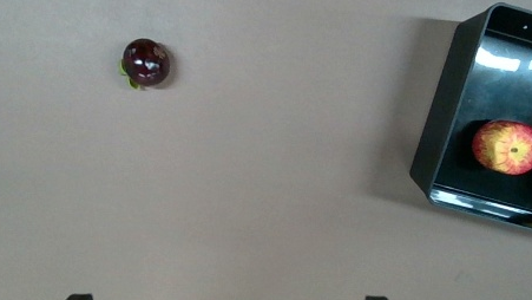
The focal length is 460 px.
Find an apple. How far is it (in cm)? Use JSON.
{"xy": [506, 148], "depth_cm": 56.6}
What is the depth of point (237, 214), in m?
0.655
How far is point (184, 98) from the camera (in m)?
0.629
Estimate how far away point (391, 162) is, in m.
0.639
